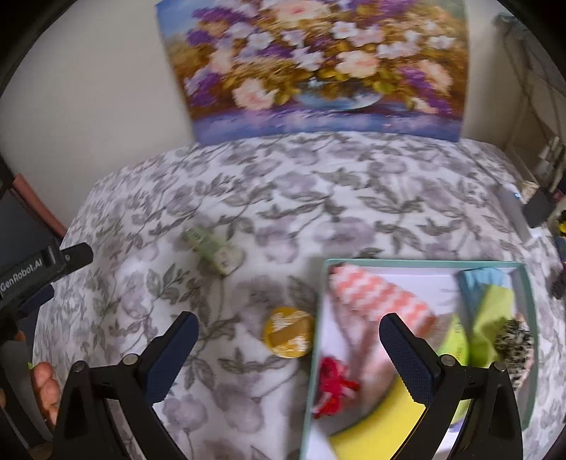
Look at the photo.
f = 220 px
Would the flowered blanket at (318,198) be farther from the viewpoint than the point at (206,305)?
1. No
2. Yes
2
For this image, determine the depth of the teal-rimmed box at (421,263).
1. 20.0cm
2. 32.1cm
1
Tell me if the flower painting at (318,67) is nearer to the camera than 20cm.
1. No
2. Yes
1
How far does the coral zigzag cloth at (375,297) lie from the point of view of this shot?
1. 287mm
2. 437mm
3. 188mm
3
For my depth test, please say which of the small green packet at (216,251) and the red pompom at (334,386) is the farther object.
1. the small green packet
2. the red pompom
1
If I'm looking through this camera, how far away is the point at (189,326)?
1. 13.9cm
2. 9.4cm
2
